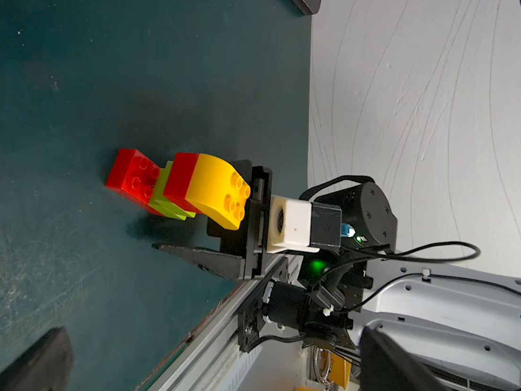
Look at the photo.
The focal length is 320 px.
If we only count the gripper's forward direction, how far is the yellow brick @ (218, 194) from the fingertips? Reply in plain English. 125 mm in the pointing direction.
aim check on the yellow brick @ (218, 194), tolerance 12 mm nope
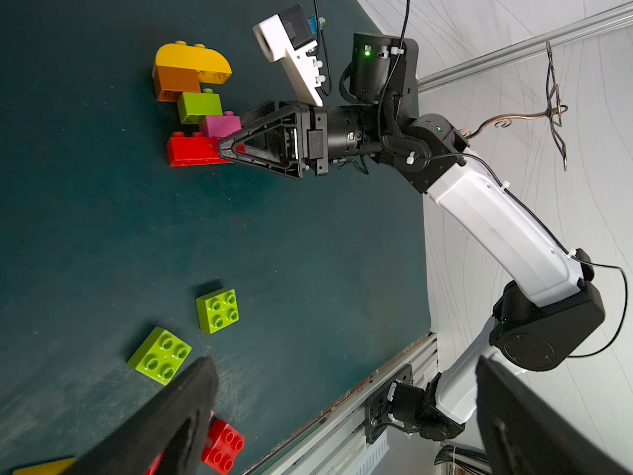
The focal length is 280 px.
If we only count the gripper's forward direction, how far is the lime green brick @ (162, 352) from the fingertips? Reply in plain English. 99 mm in the pointing direction.
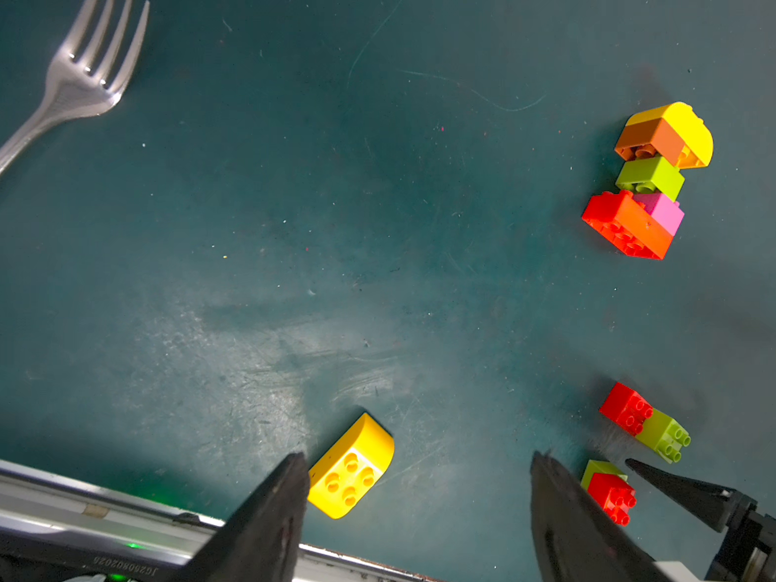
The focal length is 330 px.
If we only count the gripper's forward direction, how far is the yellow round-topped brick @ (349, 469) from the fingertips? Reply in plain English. 79 mm in the pointing direction.
